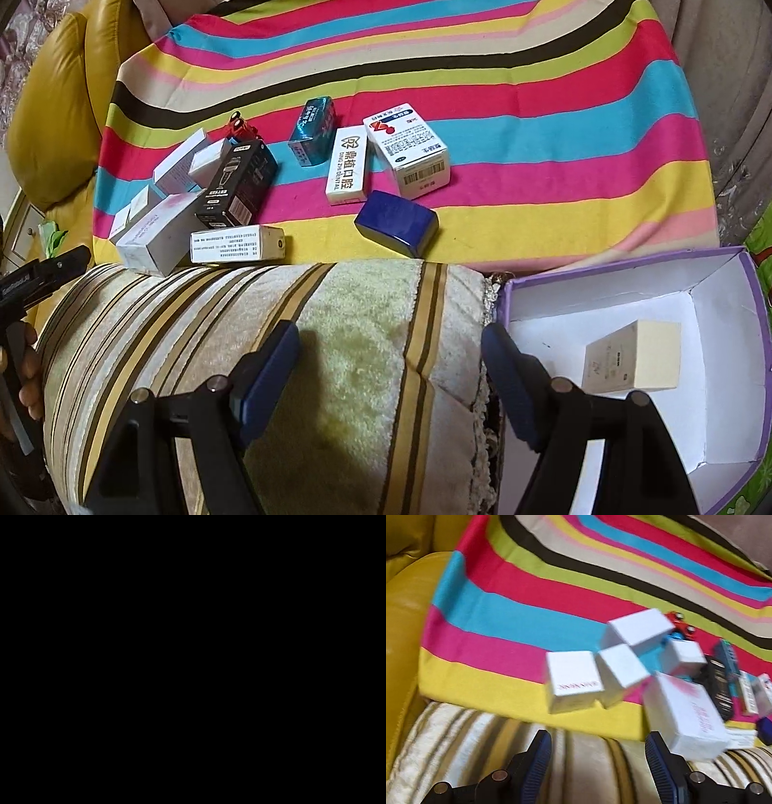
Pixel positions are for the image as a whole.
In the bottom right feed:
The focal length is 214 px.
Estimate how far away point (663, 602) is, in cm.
35.1
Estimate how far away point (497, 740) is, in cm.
13.3
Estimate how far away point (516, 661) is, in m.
0.206
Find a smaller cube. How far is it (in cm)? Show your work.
Position in the image: (621, 671)
Endpoints: (598, 652), (627, 690)
Apparent size = √((627 - 598)² + (690 - 652)²) = 48 px
Real size ≈ 4.2 cm
Distance from the camera = focal length × real size / apparent size = 214 × 4.2 / 48 = 18.7 cm
